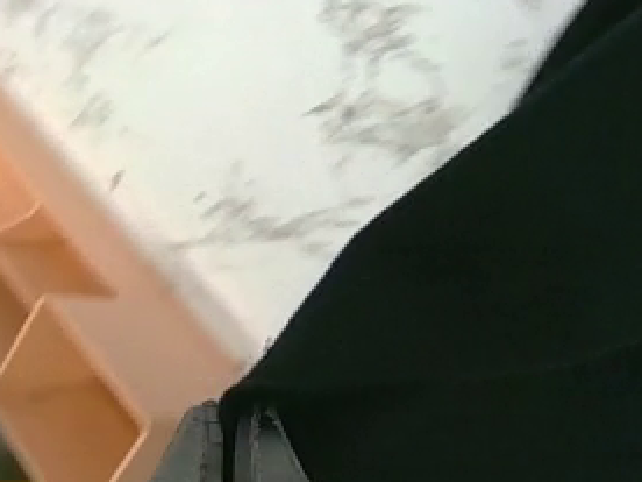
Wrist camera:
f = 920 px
Range to pixel x=43, y=229? -> 468mm
Quick one: depth of pixel x=17, y=308? -> 466mm
how far away is pixel x=343, y=152 from pixel x=17, y=308 -> 192mm
how far away is pixel x=110, y=224 from the camera in this shot -> 480mm
distance camera pixel x=191, y=345 -> 421mm
Report the depth value at pixel x=1, y=254. -> 447mm
